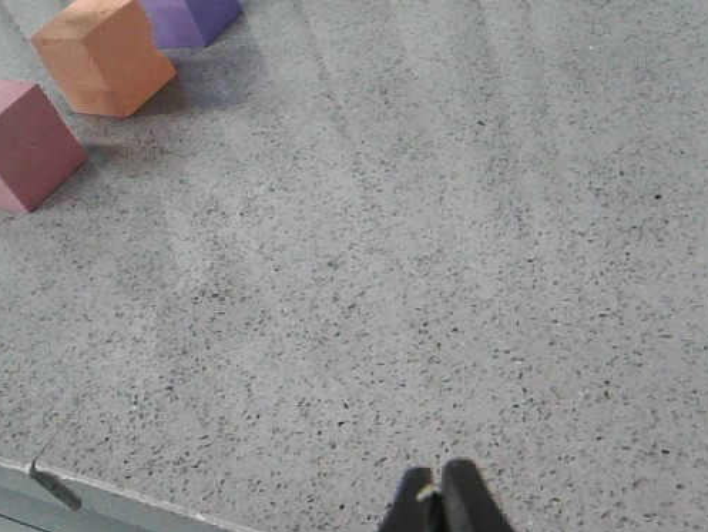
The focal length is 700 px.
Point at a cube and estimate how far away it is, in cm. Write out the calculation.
Location: (34, 150)
Edges: (36, 84), (36, 206)
Size in pixels = 206 - 84 = 122 px
Actual size ≈ 7.7 cm
Depth = focal length · actual size / size in pixels = 700 · 7.7 / 122 = 44.2 cm
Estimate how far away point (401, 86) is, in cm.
47.7
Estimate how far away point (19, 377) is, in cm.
36.2
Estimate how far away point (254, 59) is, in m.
0.549
